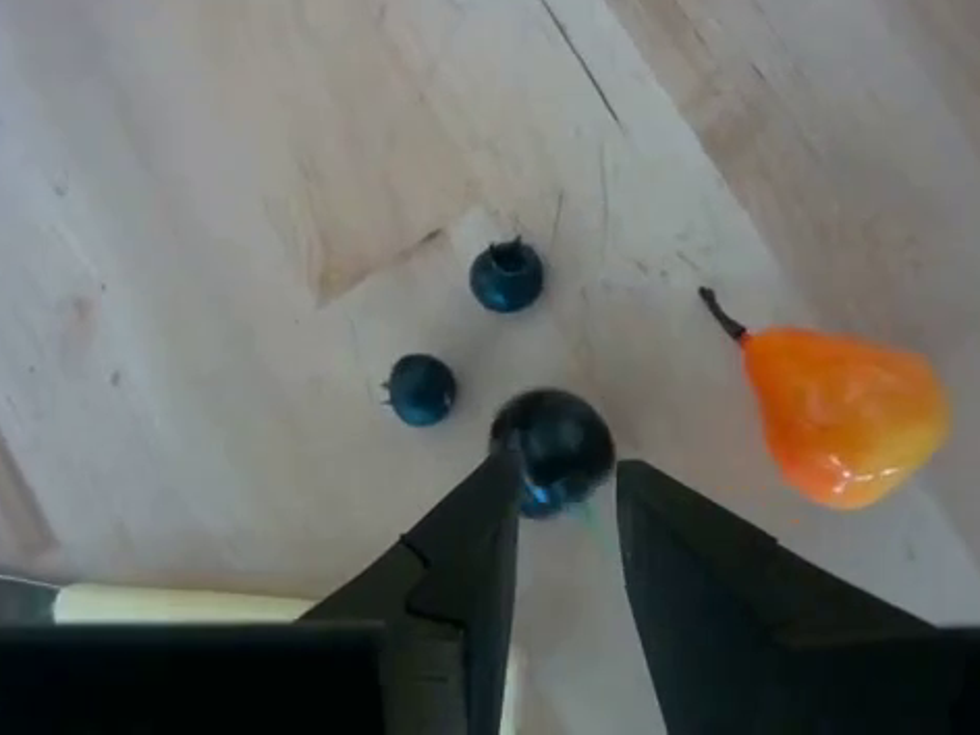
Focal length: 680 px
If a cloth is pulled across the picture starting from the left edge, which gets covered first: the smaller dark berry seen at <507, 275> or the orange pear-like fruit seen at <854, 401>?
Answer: The smaller dark berry
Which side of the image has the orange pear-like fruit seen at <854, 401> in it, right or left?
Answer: Right
